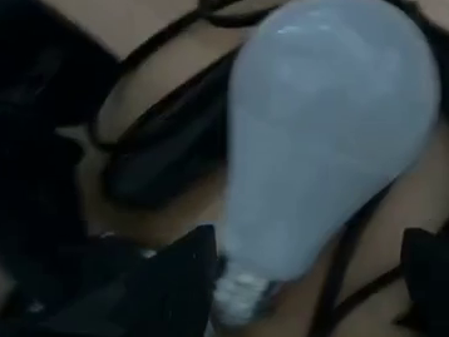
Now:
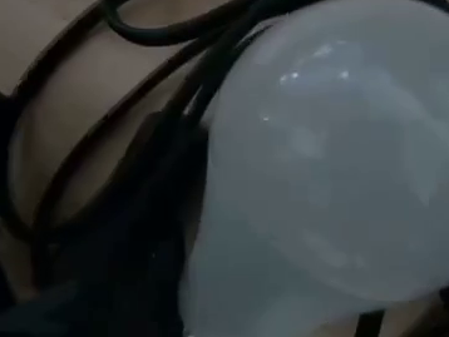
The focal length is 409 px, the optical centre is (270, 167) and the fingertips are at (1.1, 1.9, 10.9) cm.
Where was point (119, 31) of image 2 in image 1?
[208, 18]
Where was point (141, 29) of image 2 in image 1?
[220, 15]
